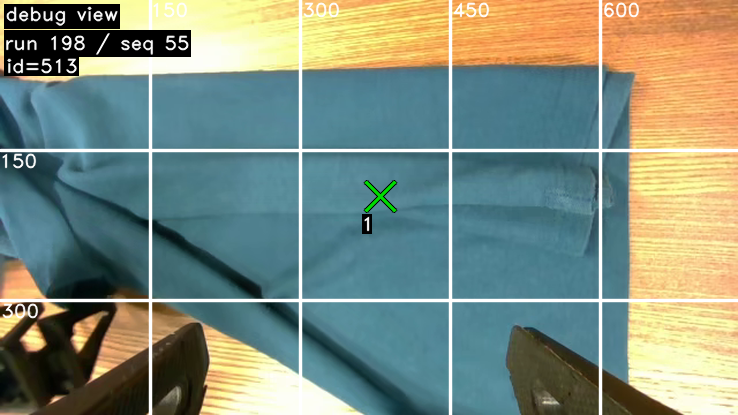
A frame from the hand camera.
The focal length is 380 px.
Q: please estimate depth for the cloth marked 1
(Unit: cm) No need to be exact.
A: 29 centimetres.
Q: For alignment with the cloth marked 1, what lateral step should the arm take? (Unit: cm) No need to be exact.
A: Right: 1 centimetre.
